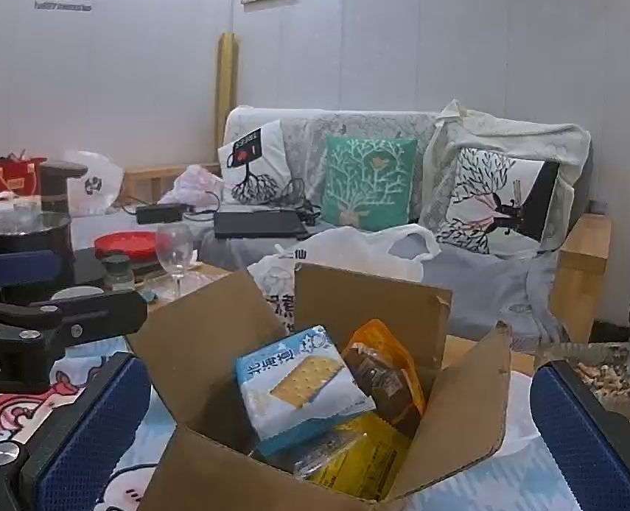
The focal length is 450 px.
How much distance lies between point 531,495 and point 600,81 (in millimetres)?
1586

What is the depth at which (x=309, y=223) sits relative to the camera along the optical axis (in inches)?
71.14

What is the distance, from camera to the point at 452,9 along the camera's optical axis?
5.359 ft

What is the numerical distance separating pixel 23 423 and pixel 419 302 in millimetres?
415

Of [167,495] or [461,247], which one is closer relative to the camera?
[167,495]

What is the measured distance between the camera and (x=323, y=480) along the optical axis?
0.806 feet

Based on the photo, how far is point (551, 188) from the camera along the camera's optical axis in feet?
4.58

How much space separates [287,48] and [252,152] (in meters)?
0.59

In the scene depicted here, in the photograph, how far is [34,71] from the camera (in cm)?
156.8

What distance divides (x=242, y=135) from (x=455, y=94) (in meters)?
1.09

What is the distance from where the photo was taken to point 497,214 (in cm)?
147.1

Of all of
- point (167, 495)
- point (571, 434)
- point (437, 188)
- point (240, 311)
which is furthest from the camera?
point (437, 188)

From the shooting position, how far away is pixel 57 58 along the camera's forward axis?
1.63m

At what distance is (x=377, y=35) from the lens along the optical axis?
186.7 centimetres

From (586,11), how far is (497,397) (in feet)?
5.71

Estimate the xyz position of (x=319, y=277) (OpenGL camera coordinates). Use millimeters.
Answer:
(4, -18, -370)

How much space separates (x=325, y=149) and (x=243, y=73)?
0.86 metres

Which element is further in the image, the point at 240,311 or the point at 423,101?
the point at 423,101

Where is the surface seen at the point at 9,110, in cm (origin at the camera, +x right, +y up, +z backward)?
(-129.5, 58.8, -152.3)

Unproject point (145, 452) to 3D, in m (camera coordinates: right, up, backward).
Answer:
(-0.163, -0.189, -0.384)

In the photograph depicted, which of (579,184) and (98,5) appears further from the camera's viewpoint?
(98,5)

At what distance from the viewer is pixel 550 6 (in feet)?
4.55

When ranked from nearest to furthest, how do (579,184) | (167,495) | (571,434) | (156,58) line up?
(571,434)
(167,495)
(579,184)
(156,58)
